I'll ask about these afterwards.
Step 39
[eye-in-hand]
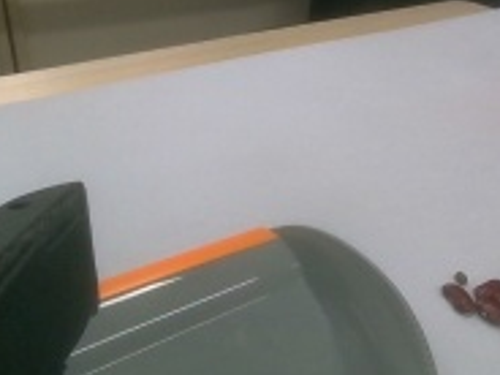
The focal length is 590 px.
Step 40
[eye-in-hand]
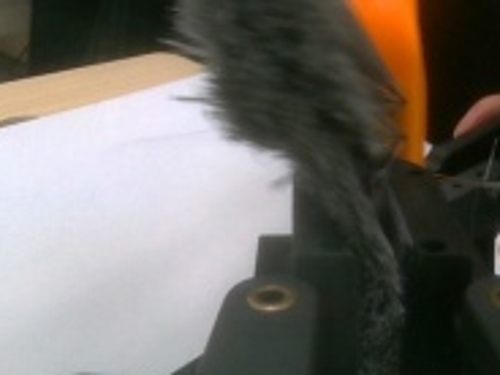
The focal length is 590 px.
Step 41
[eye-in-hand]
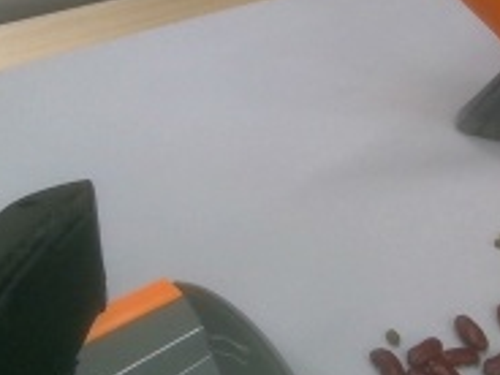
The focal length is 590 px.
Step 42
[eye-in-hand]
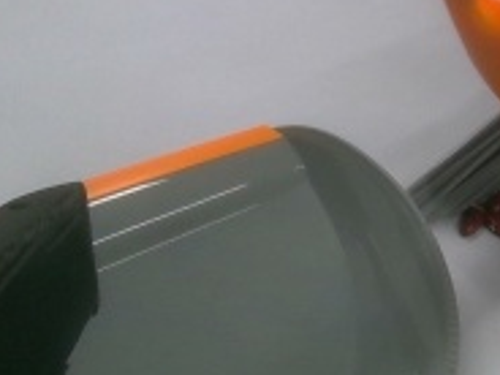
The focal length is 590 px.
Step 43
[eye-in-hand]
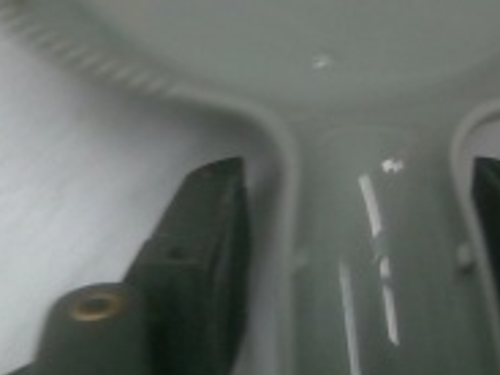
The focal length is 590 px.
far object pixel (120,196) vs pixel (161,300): Pixel (120,196).
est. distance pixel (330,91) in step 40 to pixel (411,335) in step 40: 0.037m.
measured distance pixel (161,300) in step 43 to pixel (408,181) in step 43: 0.048m.
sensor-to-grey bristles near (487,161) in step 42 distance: 0.217m.
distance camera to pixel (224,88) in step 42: 0.284m.
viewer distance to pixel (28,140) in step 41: 0.310m.
